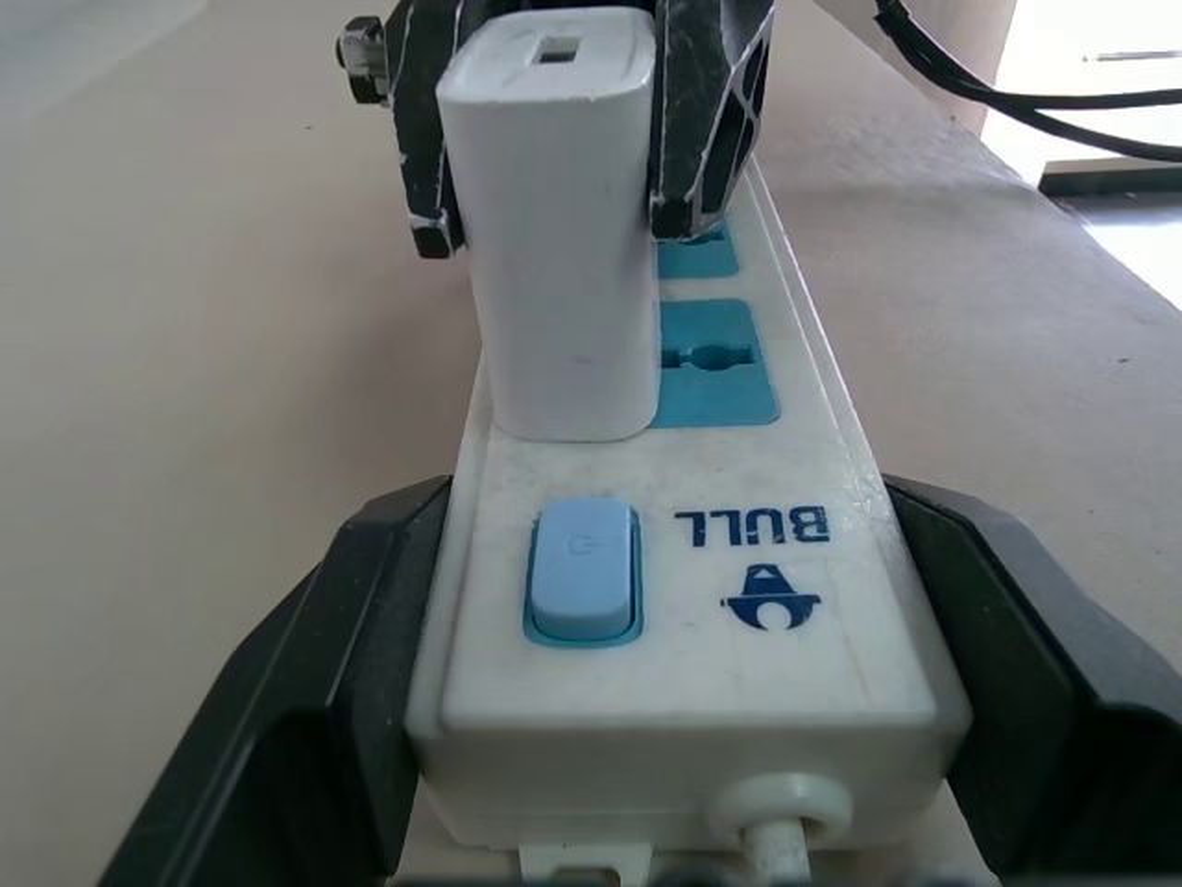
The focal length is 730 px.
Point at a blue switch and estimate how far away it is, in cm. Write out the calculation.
Location: (584, 562)
Endpoints: (530, 571), (638, 571)
Apparent span = 638 − 530 = 108 px
Physical span ≈ 1.2 cm
Distance = focal length × physical span / apparent span = 730 × 1.2 / 108 = 8.1 cm
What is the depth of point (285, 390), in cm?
15.7
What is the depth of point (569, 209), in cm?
7.6
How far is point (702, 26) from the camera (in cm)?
8.2
